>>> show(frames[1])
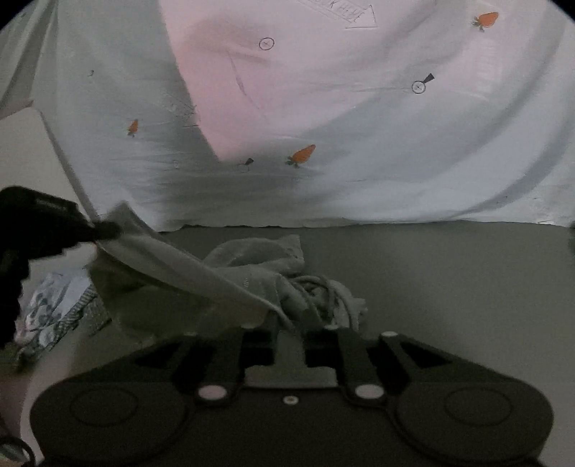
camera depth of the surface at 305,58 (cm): 38
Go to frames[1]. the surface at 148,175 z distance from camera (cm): 61
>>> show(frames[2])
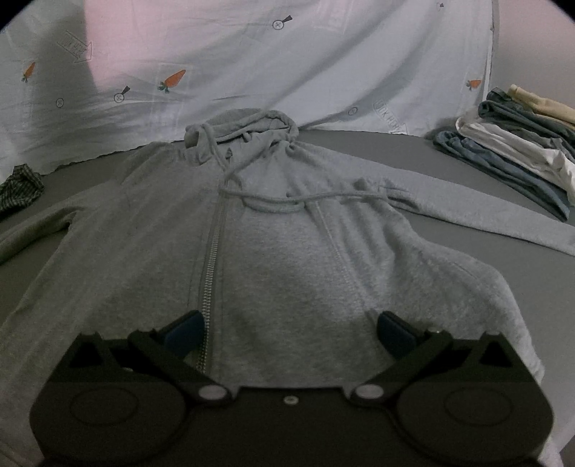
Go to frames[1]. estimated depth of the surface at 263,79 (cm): 42
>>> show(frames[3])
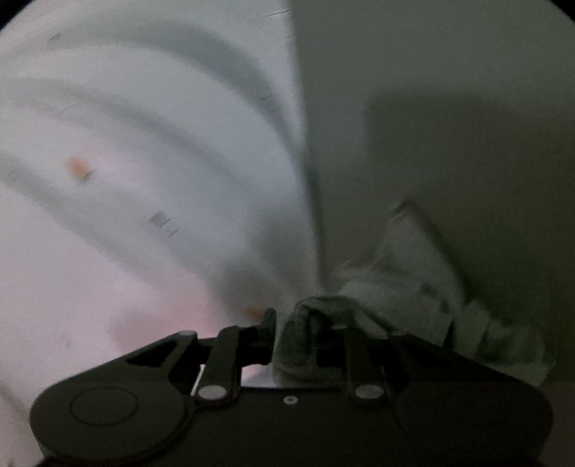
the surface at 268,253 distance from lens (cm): 50
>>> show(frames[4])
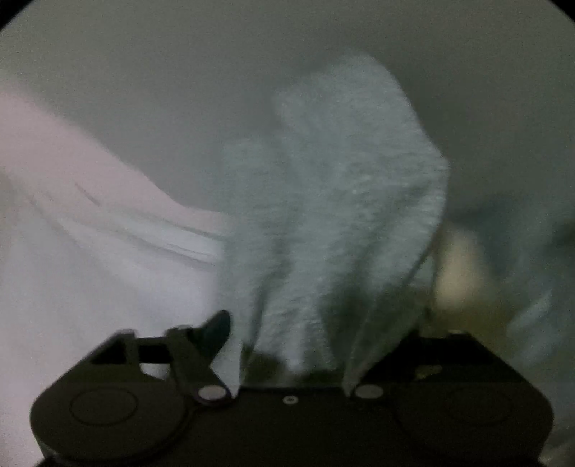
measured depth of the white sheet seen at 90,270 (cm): 56
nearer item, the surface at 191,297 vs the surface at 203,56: surface at 203,56
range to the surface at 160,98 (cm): 23
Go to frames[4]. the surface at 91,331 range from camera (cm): 53
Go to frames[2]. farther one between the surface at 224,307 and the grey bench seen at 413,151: grey bench seen at 413,151
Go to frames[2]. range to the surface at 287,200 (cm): 23
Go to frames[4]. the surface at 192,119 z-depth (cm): 26
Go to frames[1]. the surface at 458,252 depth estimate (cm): 39
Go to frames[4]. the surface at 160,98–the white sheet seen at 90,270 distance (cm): 56
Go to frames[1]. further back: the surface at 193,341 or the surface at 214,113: surface at 214,113
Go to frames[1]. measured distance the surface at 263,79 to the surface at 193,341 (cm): 48
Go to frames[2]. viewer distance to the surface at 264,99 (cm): 53
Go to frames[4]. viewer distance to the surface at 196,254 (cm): 62
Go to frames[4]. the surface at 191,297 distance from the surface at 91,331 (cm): 31
